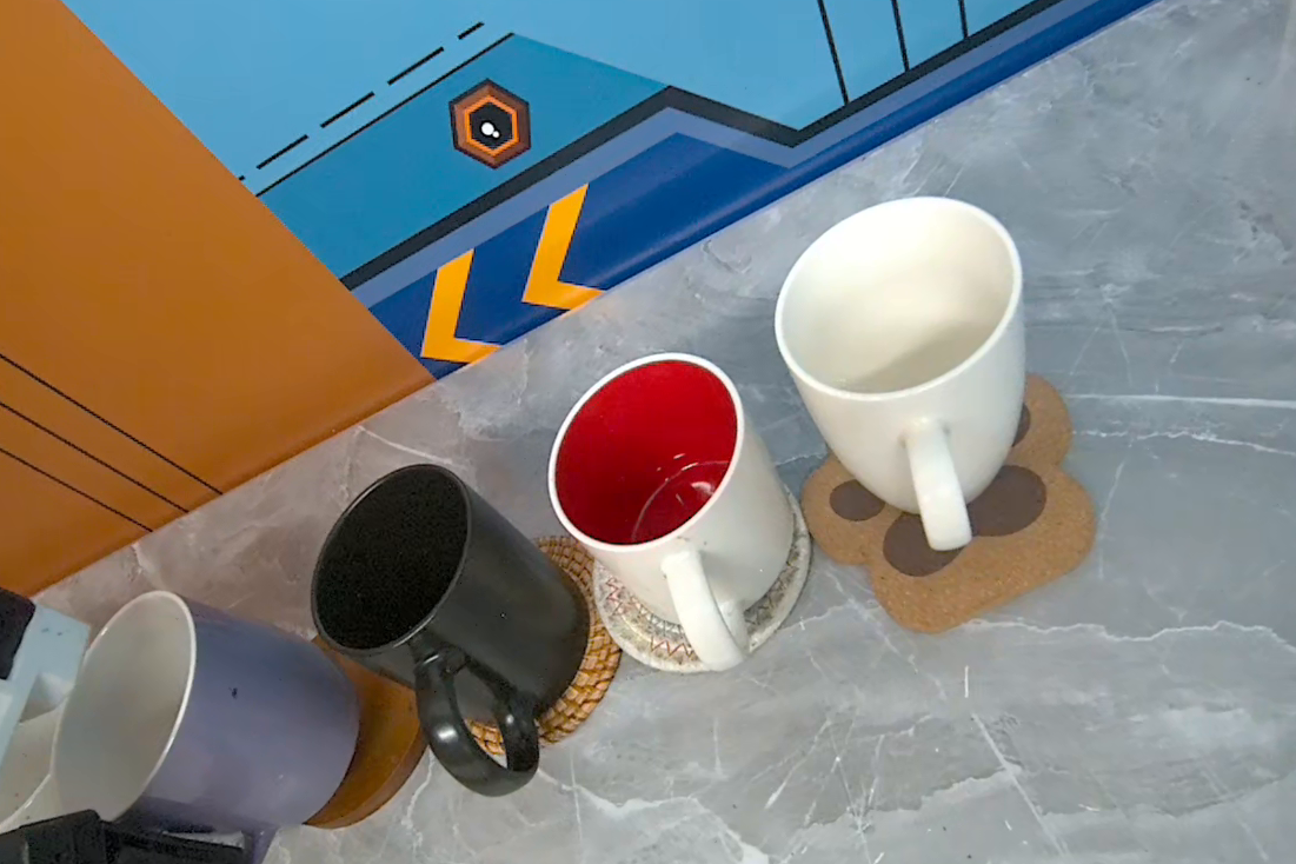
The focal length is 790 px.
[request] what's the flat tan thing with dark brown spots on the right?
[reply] It's a paw-shaped cork coaster.
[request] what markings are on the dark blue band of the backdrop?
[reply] It has two yellow-orange chevrons pointing left.
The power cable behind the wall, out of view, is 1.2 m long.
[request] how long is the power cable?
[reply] 1.2 m
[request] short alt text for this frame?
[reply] Row of mugs on coasters
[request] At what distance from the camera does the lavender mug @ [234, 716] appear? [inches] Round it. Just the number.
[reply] 13
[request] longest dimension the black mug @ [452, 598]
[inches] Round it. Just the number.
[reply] 5
